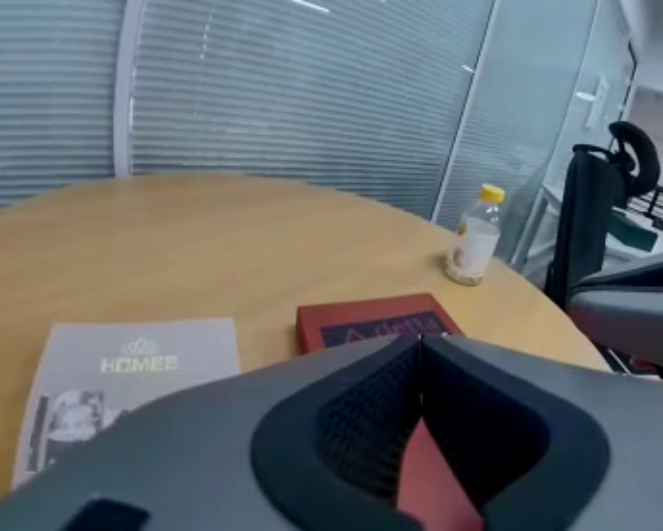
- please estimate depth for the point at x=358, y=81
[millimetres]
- Roughly 732 mm
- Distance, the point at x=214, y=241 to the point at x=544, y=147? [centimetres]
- Roughly 189.4 cm
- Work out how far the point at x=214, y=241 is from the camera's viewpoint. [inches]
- Roughly 18.6 in
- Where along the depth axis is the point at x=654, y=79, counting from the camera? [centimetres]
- Roughly 151.9 cm
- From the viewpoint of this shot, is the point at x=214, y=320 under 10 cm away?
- Nope
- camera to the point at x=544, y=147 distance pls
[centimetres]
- Roughly 139.0 cm
